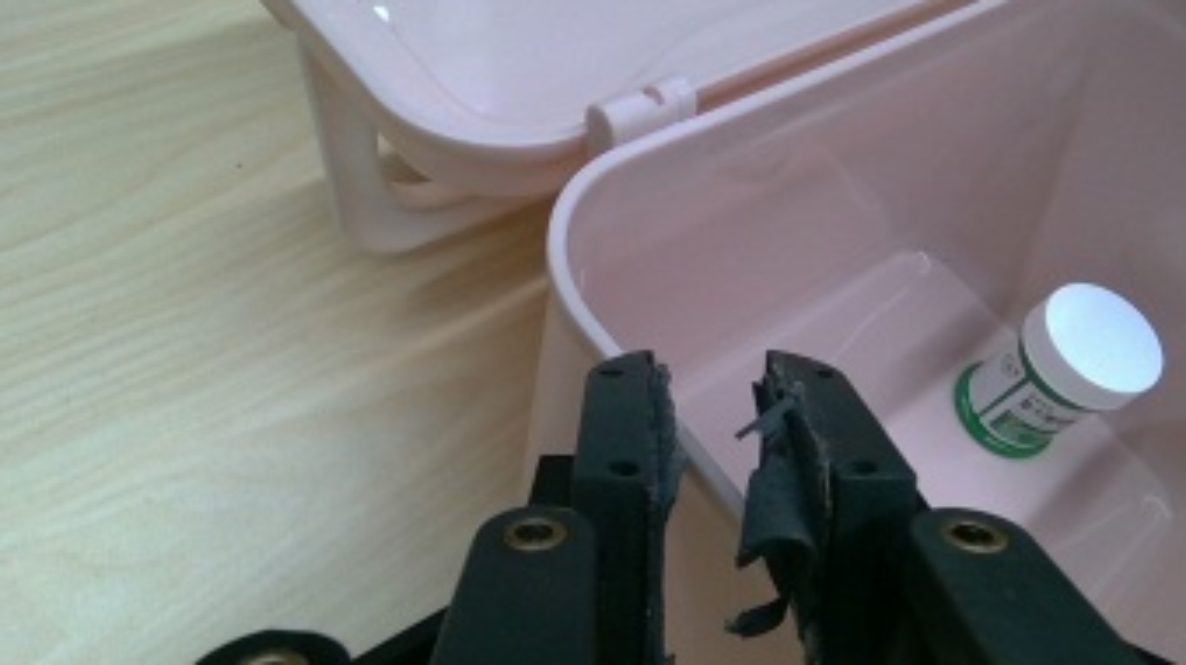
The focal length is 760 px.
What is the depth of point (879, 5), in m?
0.202
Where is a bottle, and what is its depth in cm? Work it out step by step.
Location: (1075, 365)
Edge pixels: (981, 440), (1134, 312)
Apparent span = sqrt((1134 - 981)^2 + (440 - 312)^2) = 199 px
True span ≈ 6.4 cm
Distance = focal length * true span / apparent span = 760 * 6.4 / 199 = 24.4 cm
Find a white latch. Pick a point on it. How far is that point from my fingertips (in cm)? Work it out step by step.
Where the fingertips would meet: pixel (711, 432), depth ≈ 11.4 cm
White latch: pixel (659, 106), depth ≈ 13.4 cm
Ahead = object depth - fingertip depth = 13.4 - 11.4 = 2.0 cm
Right of the fingertips ≈ -0.7 cm
Down from the fingertips ≈ -5.6 cm
Distance = sqrt(ahead^2 + right^2 + down^2) = sqrt(2.0^2 + (-0.7)^2 + (-5.6)^2) = 6.0 cm
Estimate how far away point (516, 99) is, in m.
0.178
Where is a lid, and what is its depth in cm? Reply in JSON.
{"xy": [484, 47], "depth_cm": 18.8}
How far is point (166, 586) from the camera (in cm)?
19.7
